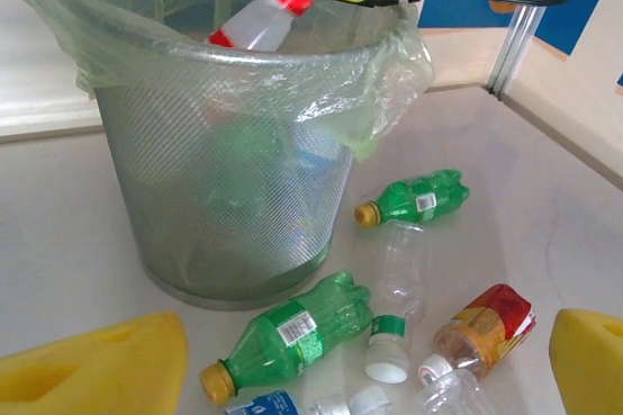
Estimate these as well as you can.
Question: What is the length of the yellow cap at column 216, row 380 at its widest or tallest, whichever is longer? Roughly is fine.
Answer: 0.03 meters.

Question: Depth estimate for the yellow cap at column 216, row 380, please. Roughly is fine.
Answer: 0.34 meters.

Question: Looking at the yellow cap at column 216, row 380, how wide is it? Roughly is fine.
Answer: 0.02 meters.

